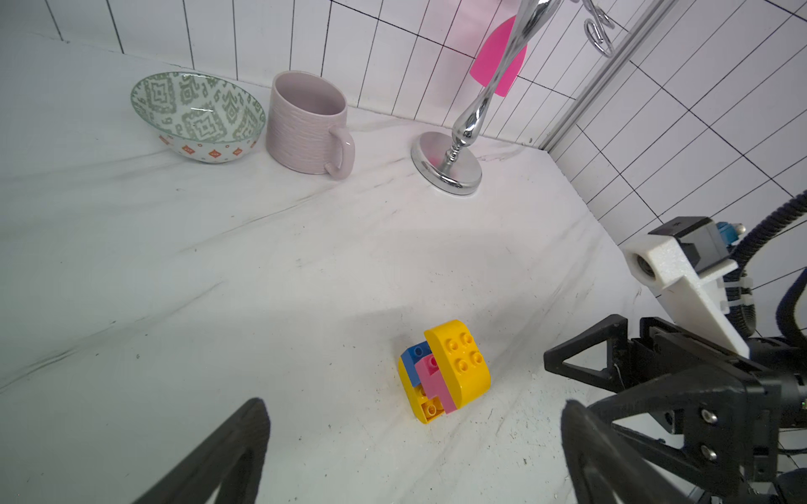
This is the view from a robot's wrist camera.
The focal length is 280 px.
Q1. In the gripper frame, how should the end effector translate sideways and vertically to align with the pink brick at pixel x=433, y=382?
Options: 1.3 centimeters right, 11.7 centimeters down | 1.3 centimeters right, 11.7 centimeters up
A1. 1.3 centimeters right, 11.7 centimeters down

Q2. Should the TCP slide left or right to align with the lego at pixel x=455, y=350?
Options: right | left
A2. right

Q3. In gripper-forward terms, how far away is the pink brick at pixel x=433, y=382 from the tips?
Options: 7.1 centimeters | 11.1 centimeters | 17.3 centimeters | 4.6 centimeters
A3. 11.1 centimeters

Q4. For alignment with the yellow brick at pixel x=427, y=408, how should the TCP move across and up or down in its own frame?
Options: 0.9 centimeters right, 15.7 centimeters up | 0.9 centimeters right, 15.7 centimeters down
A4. 0.9 centimeters right, 15.7 centimeters down

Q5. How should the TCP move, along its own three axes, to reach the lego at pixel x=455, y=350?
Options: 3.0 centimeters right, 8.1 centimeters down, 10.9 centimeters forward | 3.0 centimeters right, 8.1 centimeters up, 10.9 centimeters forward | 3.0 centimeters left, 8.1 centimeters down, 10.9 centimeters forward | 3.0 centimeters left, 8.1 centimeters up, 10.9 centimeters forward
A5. 3.0 centimeters right, 8.1 centimeters down, 10.9 centimeters forward

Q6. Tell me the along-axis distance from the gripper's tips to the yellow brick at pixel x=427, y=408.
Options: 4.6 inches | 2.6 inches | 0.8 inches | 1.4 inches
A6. 4.6 inches

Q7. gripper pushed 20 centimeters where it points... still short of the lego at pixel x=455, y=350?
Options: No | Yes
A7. No

